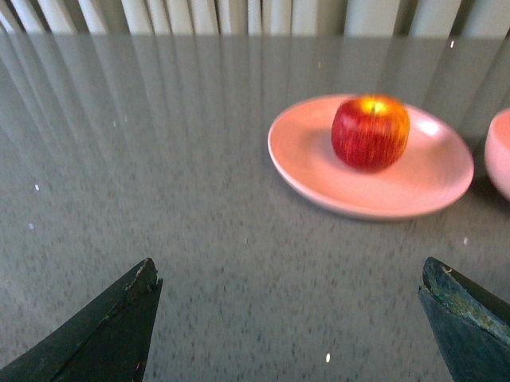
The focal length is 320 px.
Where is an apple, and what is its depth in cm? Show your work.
Position in the image: (370, 123)
Edge pixels: (331, 133), (408, 133)
Span in pixels = 408 - 331 = 77 px
Physical span ≈ 6.6 cm
Depth = focal length · physical span / span in pixels = 320 · 6.6 / 77 = 27.4 cm
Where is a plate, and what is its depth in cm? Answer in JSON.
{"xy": [433, 173], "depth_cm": 30.7}
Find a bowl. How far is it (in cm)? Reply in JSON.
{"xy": [498, 155], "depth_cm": 26.2}
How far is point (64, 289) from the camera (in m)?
0.234
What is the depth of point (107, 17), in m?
0.666
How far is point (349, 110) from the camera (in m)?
0.288
